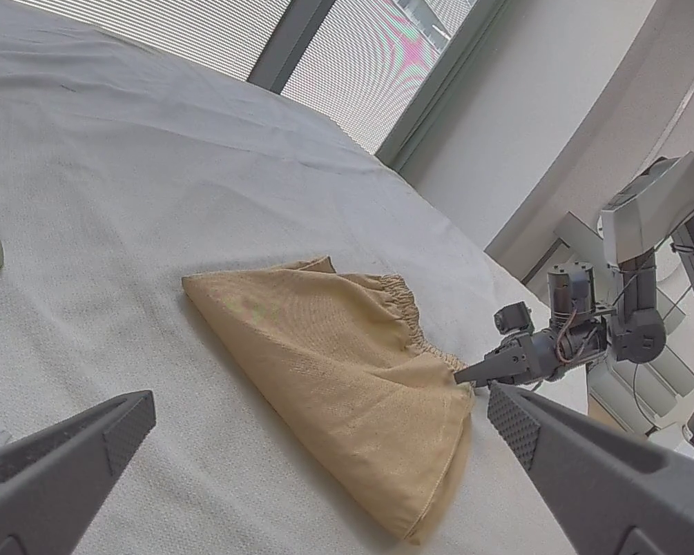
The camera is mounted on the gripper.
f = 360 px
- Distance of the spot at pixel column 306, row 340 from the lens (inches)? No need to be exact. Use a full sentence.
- The camera is separated from the spot at pixel column 306, row 340 by 12 in.
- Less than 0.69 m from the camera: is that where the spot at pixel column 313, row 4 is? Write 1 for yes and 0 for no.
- 0
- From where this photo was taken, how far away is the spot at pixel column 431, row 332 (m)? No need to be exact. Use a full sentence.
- The spot at pixel column 431, row 332 appears at a camera distance of 0.49 m.
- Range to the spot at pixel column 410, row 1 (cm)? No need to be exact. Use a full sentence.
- The distance between the lens and the spot at pixel column 410, row 1 is 146 cm.
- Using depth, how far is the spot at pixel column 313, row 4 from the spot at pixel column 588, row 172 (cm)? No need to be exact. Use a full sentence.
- Going straight from the spot at pixel column 313, row 4 to the spot at pixel column 588, row 172 covers 219 cm.
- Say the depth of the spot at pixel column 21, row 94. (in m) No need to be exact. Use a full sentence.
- In camera coordinates, the spot at pixel column 21, row 94 has a depth of 0.29 m.
